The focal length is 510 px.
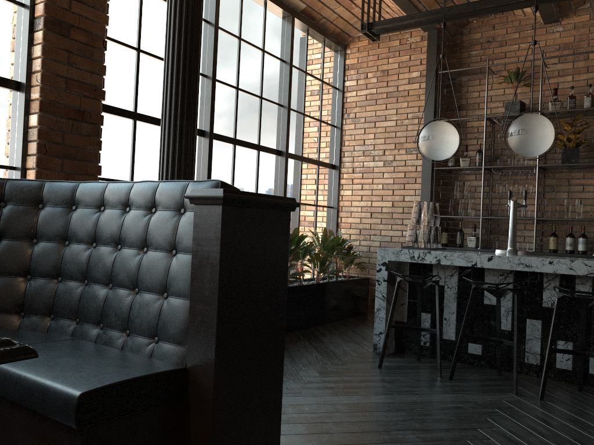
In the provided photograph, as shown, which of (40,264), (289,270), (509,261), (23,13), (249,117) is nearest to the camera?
(40,264)

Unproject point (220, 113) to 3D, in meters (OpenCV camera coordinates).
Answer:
(-0.74, -1.06, 4.98)

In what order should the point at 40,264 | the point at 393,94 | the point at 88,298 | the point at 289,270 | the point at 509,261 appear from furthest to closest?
the point at 393,94 > the point at 289,270 > the point at 509,261 > the point at 40,264 > the point at 88,298

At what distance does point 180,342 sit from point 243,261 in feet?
1.27

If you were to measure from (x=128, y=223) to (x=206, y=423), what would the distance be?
92 centimetres

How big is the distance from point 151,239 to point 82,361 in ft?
1.79

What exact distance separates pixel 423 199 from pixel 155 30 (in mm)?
3521

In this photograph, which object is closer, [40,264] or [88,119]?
[40,264]

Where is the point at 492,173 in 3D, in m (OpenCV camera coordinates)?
(2.32, -0.58, 6.11)

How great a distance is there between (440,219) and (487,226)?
0.58m

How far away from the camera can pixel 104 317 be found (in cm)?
220

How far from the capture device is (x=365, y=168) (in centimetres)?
661

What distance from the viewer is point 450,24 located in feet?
20.3

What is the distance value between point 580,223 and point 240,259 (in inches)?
194

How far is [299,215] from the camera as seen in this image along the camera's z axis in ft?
20.2

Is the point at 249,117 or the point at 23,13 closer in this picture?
the point at 23,13

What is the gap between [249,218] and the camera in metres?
1.95

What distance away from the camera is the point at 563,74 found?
5725mm

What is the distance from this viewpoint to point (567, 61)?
571 cm

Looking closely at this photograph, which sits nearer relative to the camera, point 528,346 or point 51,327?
point 51,327

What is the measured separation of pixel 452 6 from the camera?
434 centimetres

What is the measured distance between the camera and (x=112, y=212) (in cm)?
234

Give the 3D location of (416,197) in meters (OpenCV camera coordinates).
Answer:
(1.44, -0.30, 6.21)
